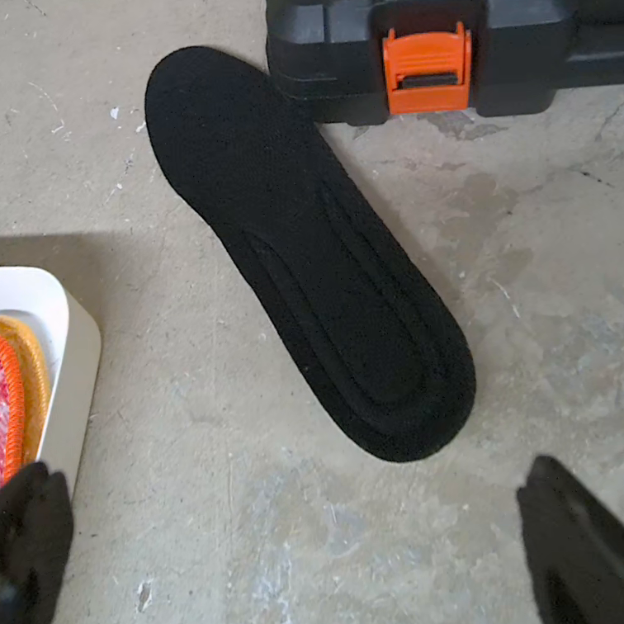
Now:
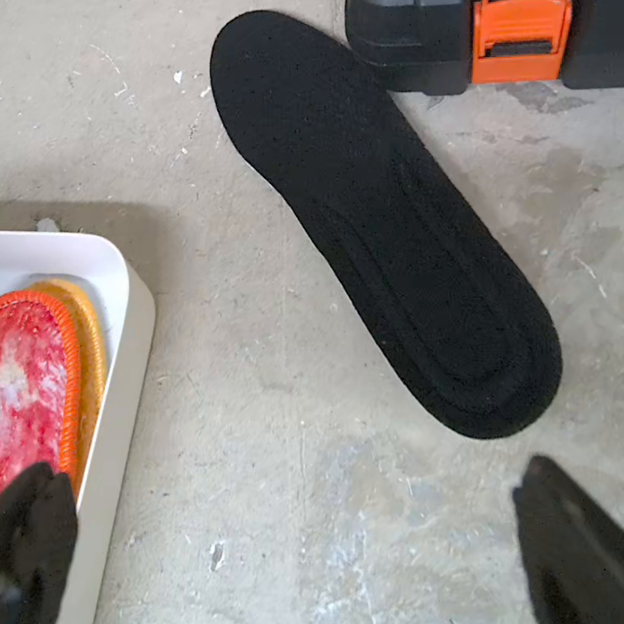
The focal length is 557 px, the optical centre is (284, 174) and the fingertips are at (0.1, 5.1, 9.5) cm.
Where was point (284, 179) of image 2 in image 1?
[214, 211]
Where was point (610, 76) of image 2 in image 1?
[516, 104]
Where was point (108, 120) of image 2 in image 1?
[45, 157]
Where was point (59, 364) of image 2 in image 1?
[1, 401]
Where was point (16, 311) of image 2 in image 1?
out of view
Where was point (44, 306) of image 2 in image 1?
out of view
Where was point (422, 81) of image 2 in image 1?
[345, 112]
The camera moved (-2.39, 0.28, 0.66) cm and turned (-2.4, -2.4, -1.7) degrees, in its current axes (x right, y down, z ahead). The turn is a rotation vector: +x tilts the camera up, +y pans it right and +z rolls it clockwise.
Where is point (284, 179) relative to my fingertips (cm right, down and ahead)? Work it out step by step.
In image 1: (214, 211)
Lens distortion: small
With the camera's turn undone = (214, 211) rotated by (2.4, 2.4, 1.7) degrees = (237, 186)
Disparity in x = 237 - 284 = -47 px
Pixels from centre = 237 - 284 = -47 px
Depth = (focal length * move right - pixels from centre * move ahead) / disparity = (557 * (-2.39) - (-47) * 0.66) / (-47) = (-1331.23 - (-31.02)) / (-47) = -1300.21 / (-47) = 27.7 cm
Right of the camera = (x - centre x) * depth / focal length = (284 - 284) * 27.7 / 557 = 0.0 cm
Down from the camera = (y - centre y) * depth / focal length = (179 - 174) * 27.7 / 557 = 0.2 cm
From the fingertips = (right, down, depth) - fingertips = (0.0, 0.2, 27.7) - (0.1, 5.1, 9.5) = (-0.1, -4.9, 18.2) cm
If I closed now, would that point be between the fingertips? no
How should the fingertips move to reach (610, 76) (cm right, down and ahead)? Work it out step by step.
In image 1: (516, 104)
Lens distortion: small
With the camera's turn undone = (516, 104) rotated by (2.4, 2.4, 1.7) degrees = (548, 86)
Disparity in x = 548 - 610 = -62 px
Pixels from centre = 548 - 284 = 264 px
Depth = (focal length * move right - pixels from centre * move ahead) / disparity = (557 * (-2.39) - 264 * 0.66) / (-62) = (-1331.23 - 174.24) / (-62) = -1505.47 / (-62) = 24.3 cm
Right of the camera ≈ 14.3 cm
Down from the camera ≈ -4.0 cm
From the fingertips = (right, down, depth) - fingertips = (14.3, -4.0, 24.3) - (0.1, 5.1, 9.5) = (14.2, -9.1, 14.8) cm
If I closed now, would that point be between the fingertips? no
